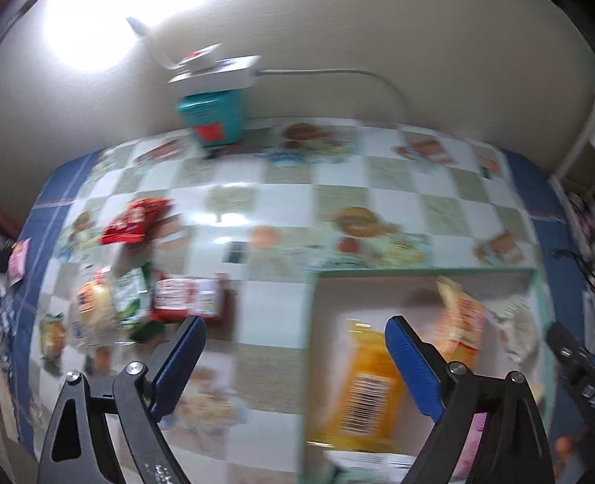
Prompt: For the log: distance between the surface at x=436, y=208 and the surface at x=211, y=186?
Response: 28.6 cm

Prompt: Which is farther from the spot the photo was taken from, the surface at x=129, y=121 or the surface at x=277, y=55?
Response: the surface at x=129, y=121

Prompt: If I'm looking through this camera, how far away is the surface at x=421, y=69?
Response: 25.5 cm

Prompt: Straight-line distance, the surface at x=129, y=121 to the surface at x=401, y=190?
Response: 48.3 cm

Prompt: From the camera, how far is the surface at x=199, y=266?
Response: 23.9 cm

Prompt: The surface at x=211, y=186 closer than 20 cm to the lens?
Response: no

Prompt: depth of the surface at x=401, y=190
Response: 27.7 cm

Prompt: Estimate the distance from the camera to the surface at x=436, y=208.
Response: 26.3 cm

